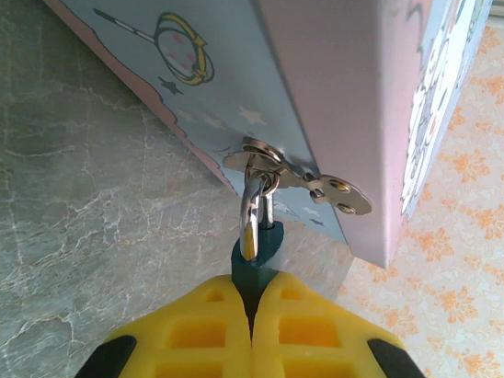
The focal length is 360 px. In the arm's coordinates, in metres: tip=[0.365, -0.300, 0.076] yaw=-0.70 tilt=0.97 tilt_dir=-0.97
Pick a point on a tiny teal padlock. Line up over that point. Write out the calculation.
Tiny teal padlock: at (266, 246)
Spot straight below the gripper: (103, 203)
Error right in the image ≈ 0.006 m
Error up in the image ≈ 0.015 m, after correcting for the viewing angle (in raw pixels, the point is below the landing spot)
Image right, in the arm's axes = (cos(yaw), sin(yaw)) = (cos(-0.70), sin(-0.70)) = (0.765, -0.644)
Image up, in the arm's axes = (-sin(yaw), cos(yaw)) = (0.644, 0.765)
Move = error right × image right + error up × image up = 0.006 × (0.765, -0.644) + 0.015 × (0.644, 0.765) = (0.014, 0.008) m
New position = tip + move = (0.365, -0.300) + (0.014, 0.008) = (0.379, -0.292) m
Length of the move = √(0.014² + 0.008²) = 0.016 m
Lined up before the move (within 0.02 m)? 0.016 < 0.02, so yes
